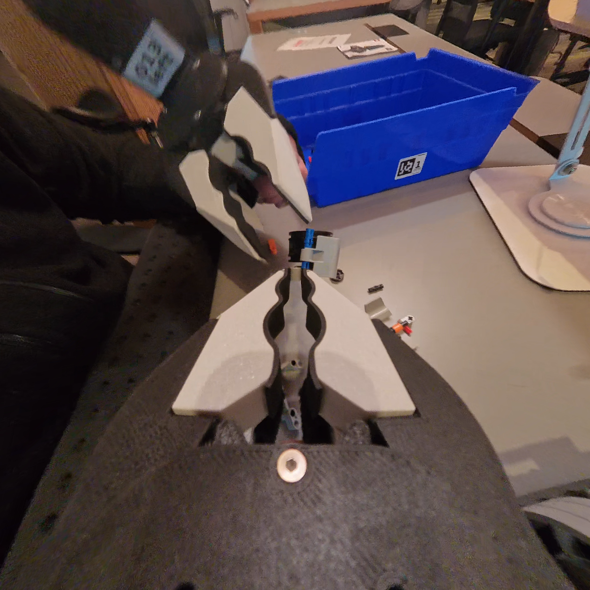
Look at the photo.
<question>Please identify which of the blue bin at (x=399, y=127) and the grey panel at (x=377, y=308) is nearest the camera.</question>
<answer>Comparing the blue bin at (x=399, y=127) and the grey panel at (x=377, y=308), the smaller distance from the camera belongs to the grey panel.</answer>
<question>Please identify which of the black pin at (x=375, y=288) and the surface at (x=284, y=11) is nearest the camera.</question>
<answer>Comparing the black pin at (x=375, y=288) and the surface at (x=284, y=11), the smaller distance from the camera belongs to the black pin at (x=375, y=288).</answer>
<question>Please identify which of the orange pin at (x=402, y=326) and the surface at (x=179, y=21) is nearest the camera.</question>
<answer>Comparing the orange pin at (x=402, y=326) and the surface at (x=179, y=21), the smaller distance from the camera belongs to the orange pin at (x=402, y=326).</answer>
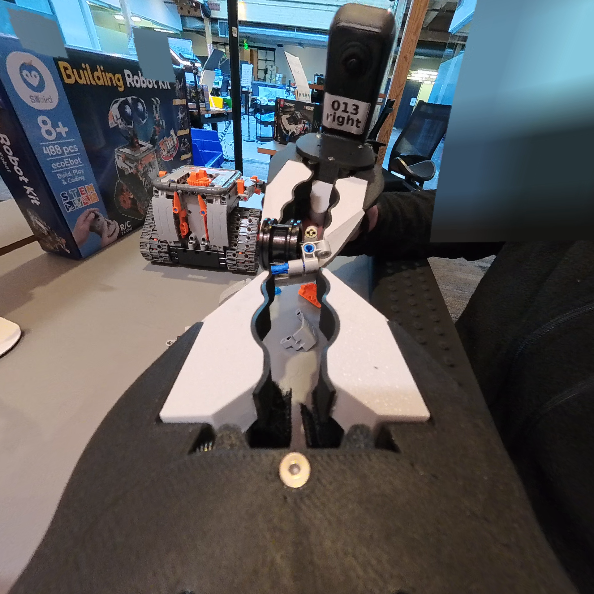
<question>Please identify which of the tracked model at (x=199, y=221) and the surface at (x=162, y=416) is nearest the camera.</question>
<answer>Comparing the tracked model at (x=199, y=221) and the surface at (x=162, y=416), the smaller distance from the camera belongs to the surface at (x=162, y=416).</answer>
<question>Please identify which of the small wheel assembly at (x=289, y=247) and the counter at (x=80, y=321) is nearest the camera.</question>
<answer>Comparing the small wheel assembly at (x=289, y=247) and the counter at (x=80, y=321), the smaller distance from the camera belongs to the small wheel assembly.</answer>
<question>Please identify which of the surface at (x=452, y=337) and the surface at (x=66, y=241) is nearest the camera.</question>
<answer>Comparing the surface at (x=452, y=337) and the surface at (x=66, y=241), the smaller distance from the camera belongs to the surface at (x=452, y=337).</answer>
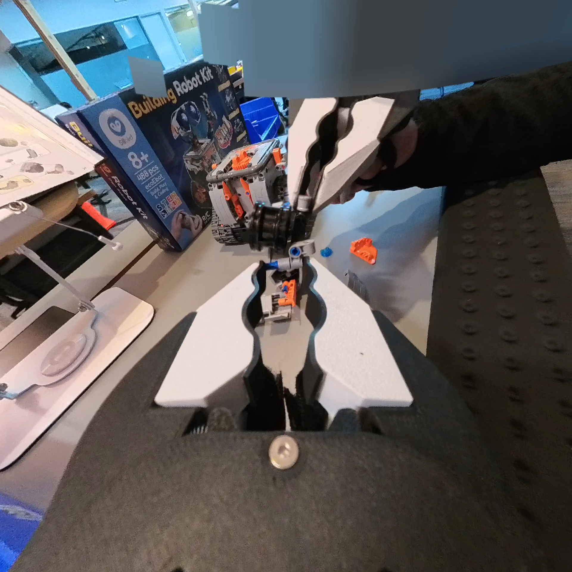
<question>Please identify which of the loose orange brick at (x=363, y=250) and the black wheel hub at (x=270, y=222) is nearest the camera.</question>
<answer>Comparing the loose orange brick at (x=363, y=250) and the black wheel hub at (x=270, y=222), the smaller distance from the camera belongs to the black wheel hub.</answer>
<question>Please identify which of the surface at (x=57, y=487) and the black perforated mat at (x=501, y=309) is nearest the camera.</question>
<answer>Comparing the surface at (x=57, y=487) and the black perforated mat at (x=501, y=309), the smaller distance from the camera belongs to the black perforated mat at (x=501, y=309).</answer>
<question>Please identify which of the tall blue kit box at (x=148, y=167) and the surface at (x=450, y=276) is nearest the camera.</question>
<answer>Comparing the tall blue kit box at (x=148, y=167) and the surface at (x=450, y=276), the smaller distance from the camera belongs to the surface at (x=450, y=276).</answer>
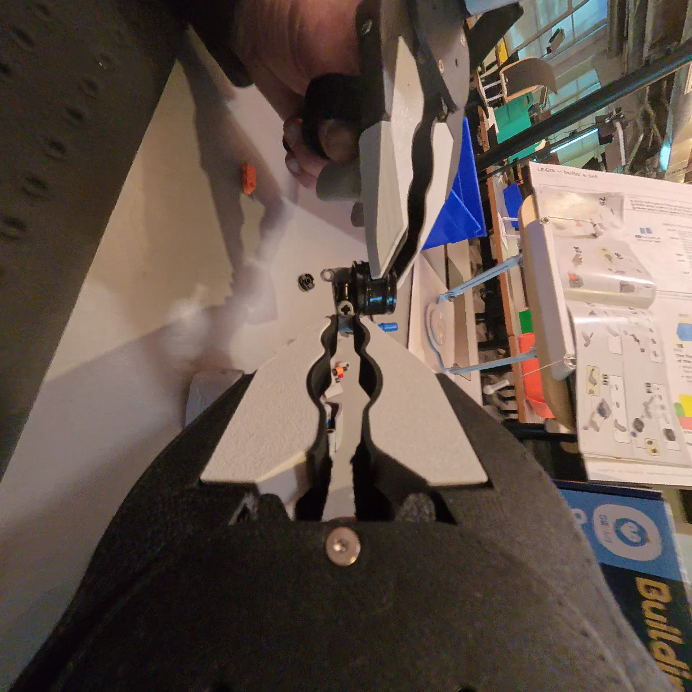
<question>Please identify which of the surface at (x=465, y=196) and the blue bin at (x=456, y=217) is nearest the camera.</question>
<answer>Comparing the surface at (x=465, y=196) and the blue bin at (x=456, y=217), the smaller distance from the camera belongs to the blue bin at (x=456, y=217).</answer>
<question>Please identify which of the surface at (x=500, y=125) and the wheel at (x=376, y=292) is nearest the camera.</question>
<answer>Comparing the surface at (x=500, y=125) and the wheel at (x=376, y=292), the smaller distance from the camera belongs to the wheel at (x=376, y=292).</answer>
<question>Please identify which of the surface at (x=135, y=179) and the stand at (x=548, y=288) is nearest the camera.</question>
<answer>Comparing the surface at (x=135, y=179) and the stand at (x=548, y=288), the smaller distance from the camera belongs to the surface at (x=135, y=179).</answer>
